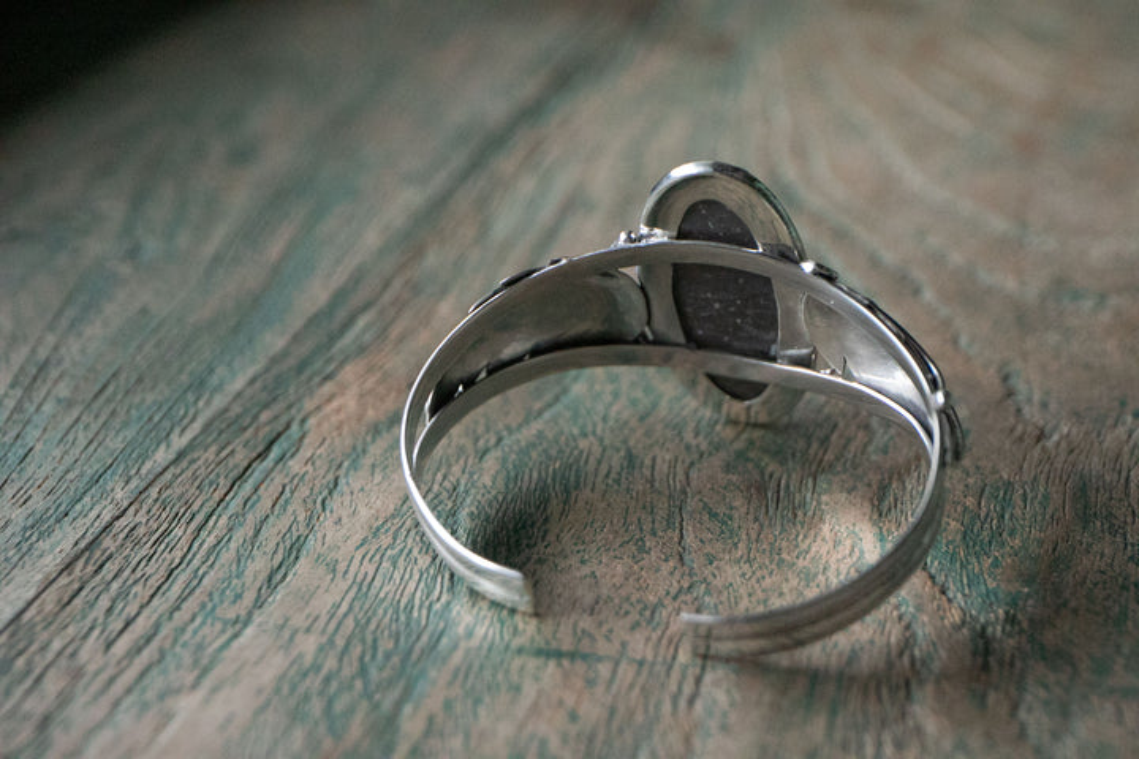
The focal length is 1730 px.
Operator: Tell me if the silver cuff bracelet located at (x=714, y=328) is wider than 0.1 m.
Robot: no
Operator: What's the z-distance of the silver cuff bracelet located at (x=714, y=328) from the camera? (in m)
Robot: 0.209 m
